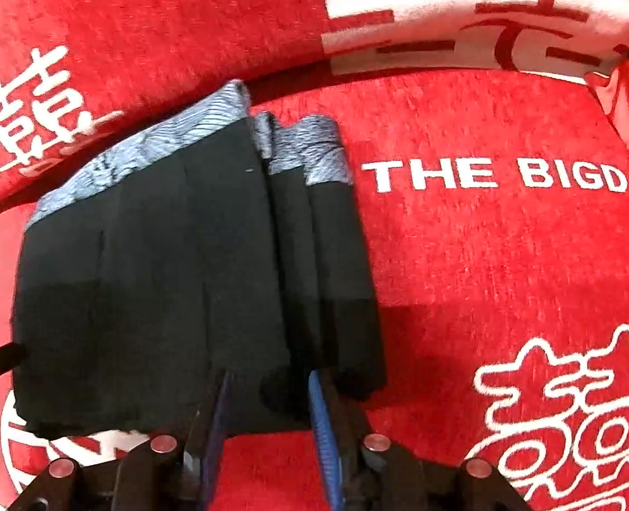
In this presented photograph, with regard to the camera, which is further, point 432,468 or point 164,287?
point 164,287

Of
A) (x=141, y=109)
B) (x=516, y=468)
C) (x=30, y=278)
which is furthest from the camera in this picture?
(x=141, y=109)

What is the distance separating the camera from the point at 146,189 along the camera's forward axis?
0.192 meters

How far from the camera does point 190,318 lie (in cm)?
16.8

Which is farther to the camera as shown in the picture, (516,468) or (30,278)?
(30,278)

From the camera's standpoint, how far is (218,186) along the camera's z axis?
0.179 metres

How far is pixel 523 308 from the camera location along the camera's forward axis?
18.8 cm

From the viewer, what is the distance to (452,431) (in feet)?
0.569

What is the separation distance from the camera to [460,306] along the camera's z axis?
0.197m

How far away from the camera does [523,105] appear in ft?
0.773

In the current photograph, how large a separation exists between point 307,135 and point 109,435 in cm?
26.9

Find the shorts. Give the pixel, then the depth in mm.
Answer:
(165, 291), 174 mm

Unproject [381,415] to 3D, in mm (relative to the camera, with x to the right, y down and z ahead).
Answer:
(42, 93, 186)

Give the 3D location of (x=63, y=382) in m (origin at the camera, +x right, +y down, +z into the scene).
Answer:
(-0.165, 0.082, 0.172)

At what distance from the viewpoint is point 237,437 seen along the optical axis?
19.6 cm

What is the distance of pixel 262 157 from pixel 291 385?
0.120 metres

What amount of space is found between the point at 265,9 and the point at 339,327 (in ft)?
0.713

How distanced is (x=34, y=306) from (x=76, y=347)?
0.203 ft
